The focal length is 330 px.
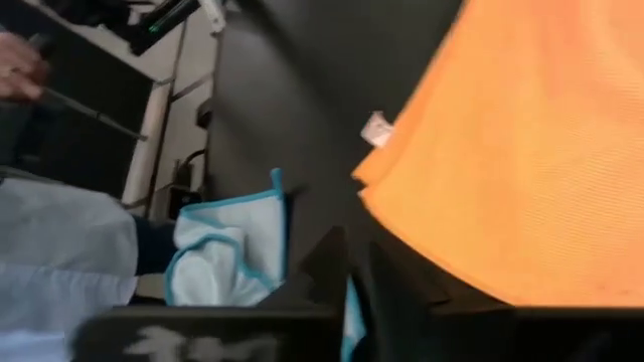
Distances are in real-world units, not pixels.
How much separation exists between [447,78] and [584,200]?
12.4 cm

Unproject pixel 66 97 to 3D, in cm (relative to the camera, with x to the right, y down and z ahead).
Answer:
(-163.1, -55.0, 205.1)

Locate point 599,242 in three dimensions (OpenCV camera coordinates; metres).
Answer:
(0.147, 0.032, 0.171)

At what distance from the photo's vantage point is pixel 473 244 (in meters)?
0.204

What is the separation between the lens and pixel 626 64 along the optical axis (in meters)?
0.192

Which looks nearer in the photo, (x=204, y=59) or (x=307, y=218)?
(x=307, y=218)

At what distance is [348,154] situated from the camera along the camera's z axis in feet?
0.948

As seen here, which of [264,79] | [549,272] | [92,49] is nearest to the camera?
[549,272]

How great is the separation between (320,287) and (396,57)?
275mm

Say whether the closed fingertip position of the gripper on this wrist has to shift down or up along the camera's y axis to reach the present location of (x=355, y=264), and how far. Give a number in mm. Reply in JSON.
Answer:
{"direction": "down", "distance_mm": 45}

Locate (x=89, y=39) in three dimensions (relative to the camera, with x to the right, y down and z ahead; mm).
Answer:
(-1612, -991, 2220)

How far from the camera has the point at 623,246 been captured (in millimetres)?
166

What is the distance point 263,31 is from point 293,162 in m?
0.219

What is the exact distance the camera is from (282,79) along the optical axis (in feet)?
1.236

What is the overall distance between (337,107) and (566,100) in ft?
0.590

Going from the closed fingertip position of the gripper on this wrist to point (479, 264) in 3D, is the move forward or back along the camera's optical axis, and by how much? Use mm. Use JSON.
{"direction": "forward", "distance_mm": 90}

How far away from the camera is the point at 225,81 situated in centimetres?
44.0

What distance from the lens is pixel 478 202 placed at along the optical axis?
210 mm

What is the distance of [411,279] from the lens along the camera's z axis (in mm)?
67

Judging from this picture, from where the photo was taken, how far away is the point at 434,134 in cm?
24.0

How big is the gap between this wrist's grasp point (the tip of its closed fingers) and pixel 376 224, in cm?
14.7

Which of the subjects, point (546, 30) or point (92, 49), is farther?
point (92, 49)

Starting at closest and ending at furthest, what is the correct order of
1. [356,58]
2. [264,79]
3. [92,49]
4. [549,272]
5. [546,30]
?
[549,272] → [546,30] → [356,58] → [264,79] → [92,49]

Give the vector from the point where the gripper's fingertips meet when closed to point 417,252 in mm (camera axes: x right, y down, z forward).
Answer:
(55, 30, 116)

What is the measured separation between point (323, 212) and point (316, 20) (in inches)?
9.29

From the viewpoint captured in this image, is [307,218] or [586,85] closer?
[586,85]

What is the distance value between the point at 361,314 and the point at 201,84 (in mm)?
2377
